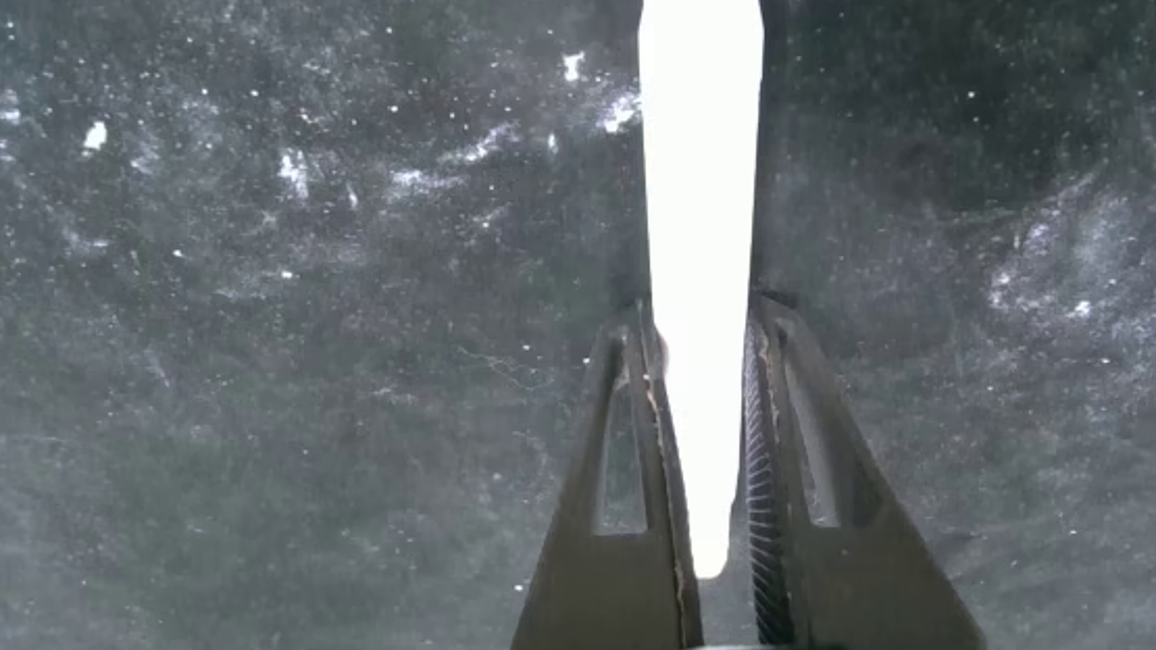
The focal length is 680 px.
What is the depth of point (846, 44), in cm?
9.4
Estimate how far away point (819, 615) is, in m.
0.07
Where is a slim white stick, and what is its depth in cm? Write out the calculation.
Location: (698, 203)
Edges: (650, 276), (748, 276)
Span in pixels = 748 - 650 = 98 px
Physical span ≈ 1.6 cm
Depth = focal length * physical span / span in pixels = 680 * 1.6 / 98 = 11.1 cm
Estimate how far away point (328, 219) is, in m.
0.11
